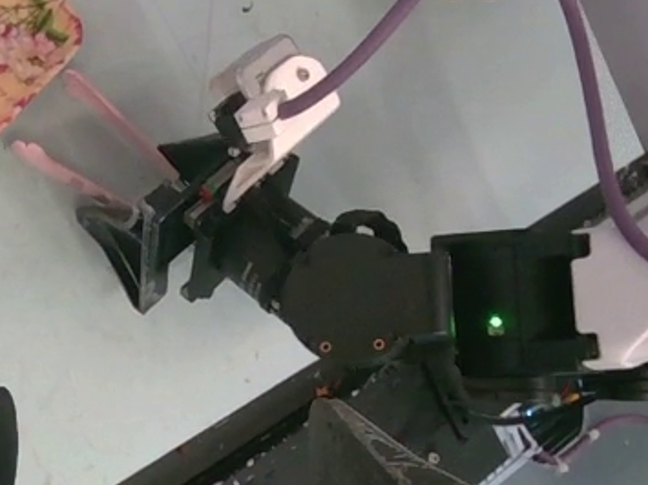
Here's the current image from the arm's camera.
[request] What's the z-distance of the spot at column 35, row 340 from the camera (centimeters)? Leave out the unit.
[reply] 45.2
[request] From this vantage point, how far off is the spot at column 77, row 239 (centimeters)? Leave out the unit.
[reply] 48.2
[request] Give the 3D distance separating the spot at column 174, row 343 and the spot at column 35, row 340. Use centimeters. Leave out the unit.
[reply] 9.4
